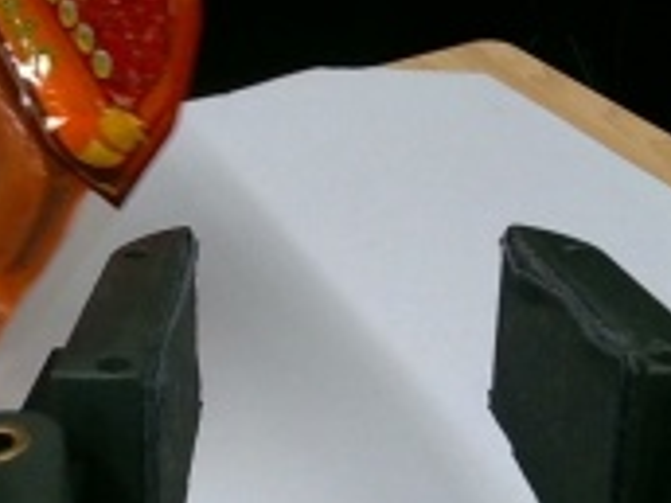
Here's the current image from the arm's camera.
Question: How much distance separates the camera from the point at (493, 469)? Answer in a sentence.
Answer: The z-distance from the camera to the point at (493, 469) is 353 millimetres.

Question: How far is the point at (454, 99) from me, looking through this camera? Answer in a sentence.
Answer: Seen from the camera, the point at (454, 99) lies at a depth of 608 millimetres.

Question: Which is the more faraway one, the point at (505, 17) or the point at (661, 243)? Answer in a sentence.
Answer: For the point at (505, 17) versus the point at (661, 243), the deeper object is the point at (505, 17).

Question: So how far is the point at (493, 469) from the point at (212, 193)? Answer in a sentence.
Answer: The point at (493, 469) and the point at (212, 193) are 241 millimetres apart.

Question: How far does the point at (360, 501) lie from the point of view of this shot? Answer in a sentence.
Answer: The point at (360, 501) is at a depth of 338 millimetres.

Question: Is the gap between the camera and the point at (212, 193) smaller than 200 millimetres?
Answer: No.

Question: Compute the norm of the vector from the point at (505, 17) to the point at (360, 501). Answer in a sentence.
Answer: The distance from the point at (505, 17) to the point at (360, 501) is 1437 millimetres.

